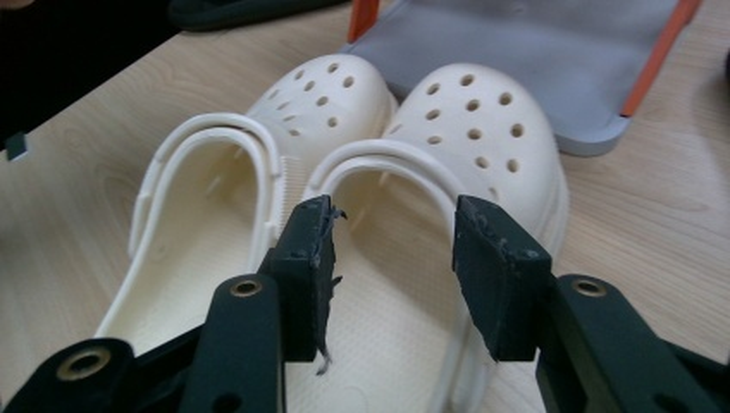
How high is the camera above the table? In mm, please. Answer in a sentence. The camera is at 202 mm.
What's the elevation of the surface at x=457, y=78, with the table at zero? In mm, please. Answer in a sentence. Its height is 66 mm.
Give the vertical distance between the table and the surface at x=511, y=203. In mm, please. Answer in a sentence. Its height is 58 mm.
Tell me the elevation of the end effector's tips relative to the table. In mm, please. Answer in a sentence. The tips are 107 mm up.
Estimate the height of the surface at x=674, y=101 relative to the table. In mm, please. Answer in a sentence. It's 0 mm up.
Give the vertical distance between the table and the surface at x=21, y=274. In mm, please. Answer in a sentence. Its height is 0 mm.
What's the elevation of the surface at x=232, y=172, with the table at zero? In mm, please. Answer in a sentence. It's 49 mm up.
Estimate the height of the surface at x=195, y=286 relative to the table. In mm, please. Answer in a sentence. Its height is 30 mm.
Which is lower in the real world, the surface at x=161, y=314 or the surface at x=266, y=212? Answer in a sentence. It's the surface at x=161, y=314.
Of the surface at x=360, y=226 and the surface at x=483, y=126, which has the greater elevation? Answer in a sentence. It's the surface at x=483, y=126.
